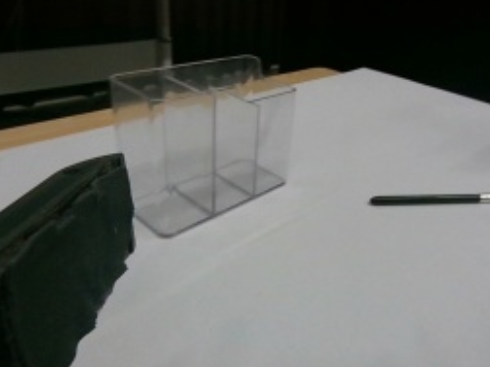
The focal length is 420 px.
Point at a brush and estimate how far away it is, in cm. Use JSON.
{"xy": [452, 197], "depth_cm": 37.2}
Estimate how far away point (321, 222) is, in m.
0.326
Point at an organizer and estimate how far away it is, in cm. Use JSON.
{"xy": [201, 142], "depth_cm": 28.1}
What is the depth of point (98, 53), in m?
1.903
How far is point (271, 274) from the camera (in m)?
0.268
